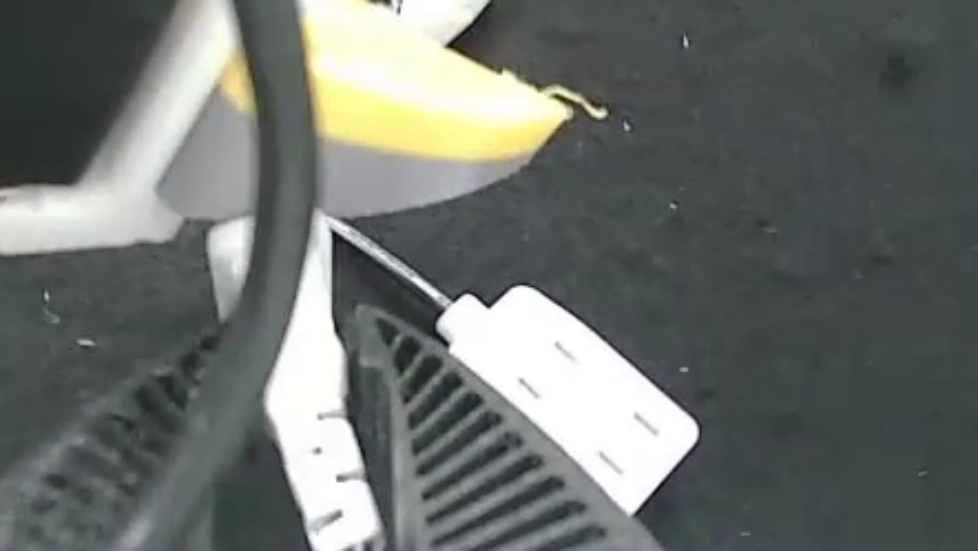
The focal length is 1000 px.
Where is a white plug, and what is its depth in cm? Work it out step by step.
Location: (605, 414)
Edges: (477, 298), (670, 475)
Size in the image = √((670 - 477)² + (475 - 298)²) = 262 px
True size ≈ 5.9 cm
Distance from the camera = focal length × true size / size in the image = 1000 × 5.9 / 262 = 22.5 cm
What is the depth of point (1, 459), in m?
0.20
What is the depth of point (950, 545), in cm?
22.1
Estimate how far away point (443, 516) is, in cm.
9.1
